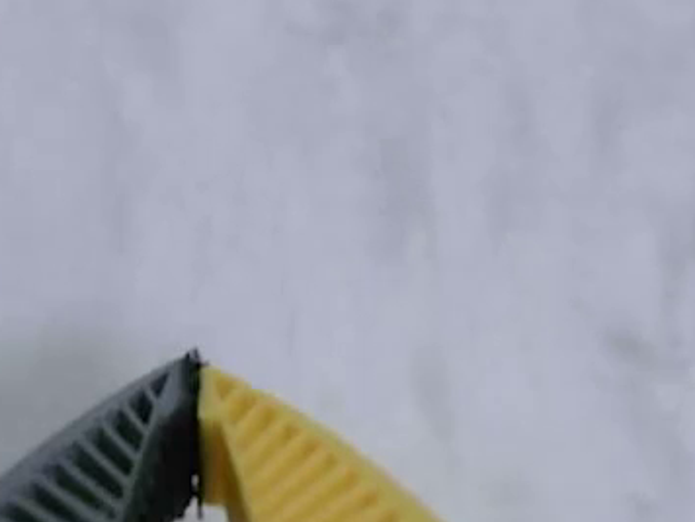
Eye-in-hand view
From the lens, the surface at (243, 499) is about 102 millimeters away.
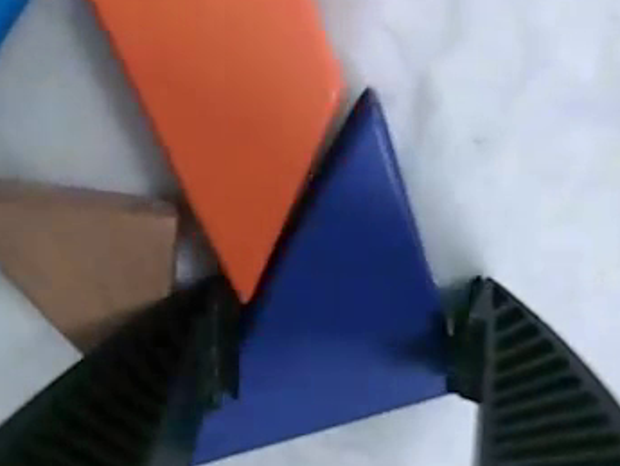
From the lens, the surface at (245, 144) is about 107 millimeters away.
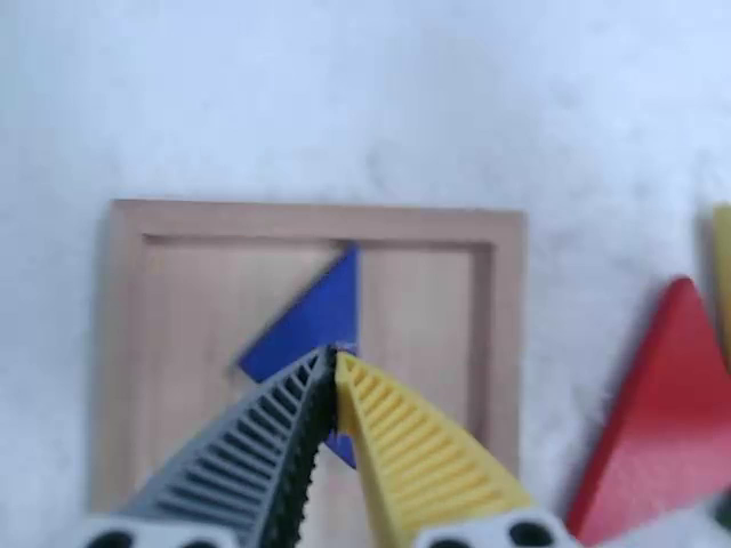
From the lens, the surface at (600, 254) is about 163 millimeters away.
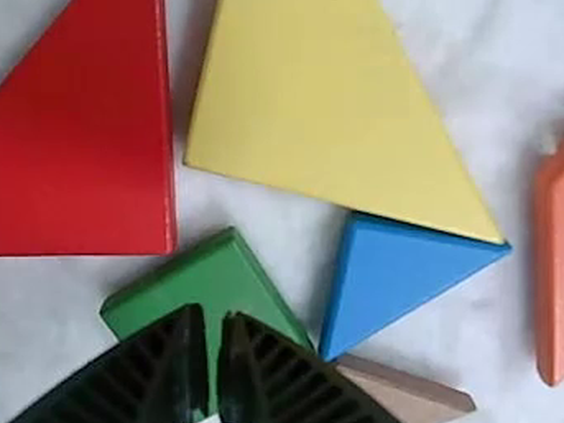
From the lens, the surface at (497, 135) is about 160 millimeters away.
